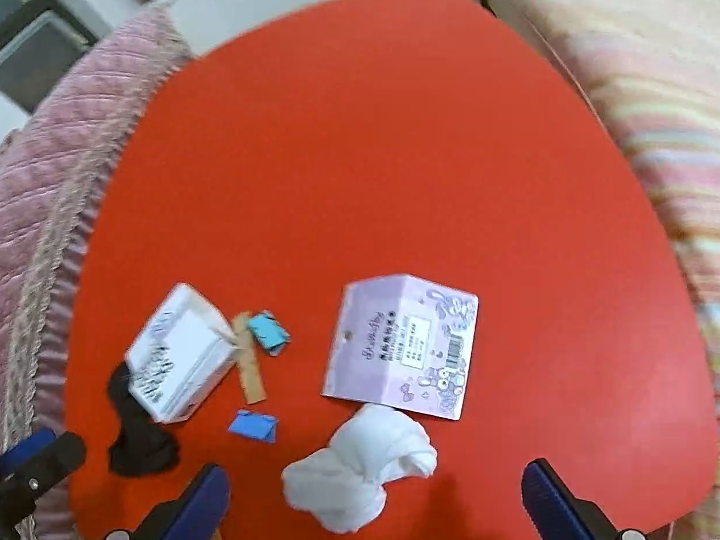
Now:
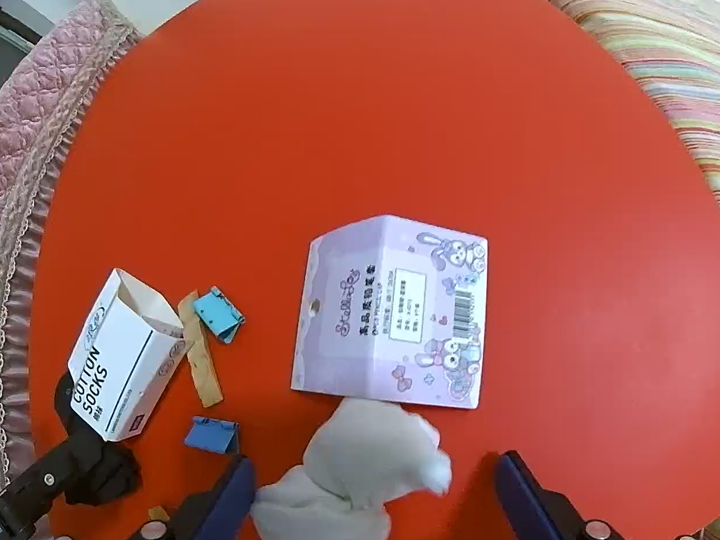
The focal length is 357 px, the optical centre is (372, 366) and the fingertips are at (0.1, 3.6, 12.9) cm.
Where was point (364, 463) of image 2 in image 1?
[374, 451]
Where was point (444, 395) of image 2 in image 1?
[435, 408]
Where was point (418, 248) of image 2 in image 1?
[427, 300]
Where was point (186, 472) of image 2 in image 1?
[223, 455]
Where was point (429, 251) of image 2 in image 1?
[435, 304]
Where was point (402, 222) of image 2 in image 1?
[417, 280]
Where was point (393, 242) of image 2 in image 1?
[409, 295]
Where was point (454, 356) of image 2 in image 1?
[445, 380]
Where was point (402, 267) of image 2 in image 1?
[414, 314]
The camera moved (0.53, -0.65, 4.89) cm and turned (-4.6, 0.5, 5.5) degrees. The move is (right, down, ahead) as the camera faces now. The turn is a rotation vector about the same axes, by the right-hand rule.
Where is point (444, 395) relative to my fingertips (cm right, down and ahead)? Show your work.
In image 1: (435, 408)
Lens distortion: small
Without the rotation = (435, 408) rotated by (4.6, -0.5, -5.5) degrees = (434, 373)
Disparity in y = 373 − 395 = -22 px
Pixels from centre = 373 − 366 = 7 px
Depth = (focal length × move down − pixels from centre × move ahead) / disparity = (357 × (-0.65) − 7 × 4.89) / (-22) = (-232.05 − 34.23) / (-22) = -266.28 / (-22) = 12.1 cm
Right of the camera = (x − centre x) × depth / focal length = (444 − 372) × 12.1 / 357 = 2.4 cm
Down from the camera = (y − centre y) × depth / focal length = (395 − 366) × 12.1 / 357 = 1.0 cm
From the fingertips = (right, down, depth) − fingertips = (2.4, 1.0, 12.1) − (0.1, 3.6, 12.9) = (2.3, -2.6, -0.8) cm
Is that point where the fingertips would close? no
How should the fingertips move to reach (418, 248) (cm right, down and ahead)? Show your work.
In image 1: (427, 300)
Lens distortion: too large to triangulate
Depth by eye ≈ 11.7 cm
Right of the camera ≈ 1.6 cm
Down from the camera ≈ -4.1 cm
From the fingertips = (right, down, depth) − fingertips = (1.6, -4.1, 11.7) − (0.1, 3.6, 12.9) = (1.5, -7.7, -1.2) cm
Is that point where the fingertips would close? no
